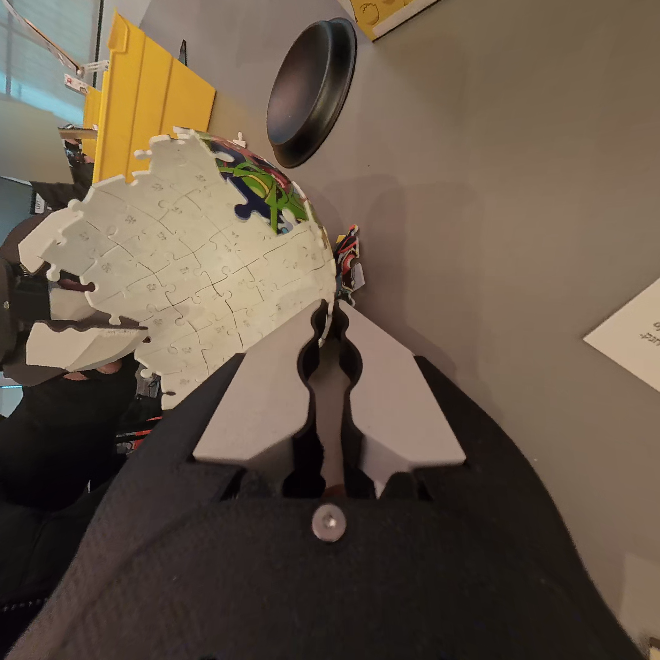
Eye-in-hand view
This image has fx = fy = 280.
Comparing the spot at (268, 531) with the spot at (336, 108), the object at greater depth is the spot at (336, 108).
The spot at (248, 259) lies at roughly 0.167 meters from the camera.
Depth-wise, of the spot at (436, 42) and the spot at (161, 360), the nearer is the spot at (436, 42).
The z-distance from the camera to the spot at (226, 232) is 0.160 meters.
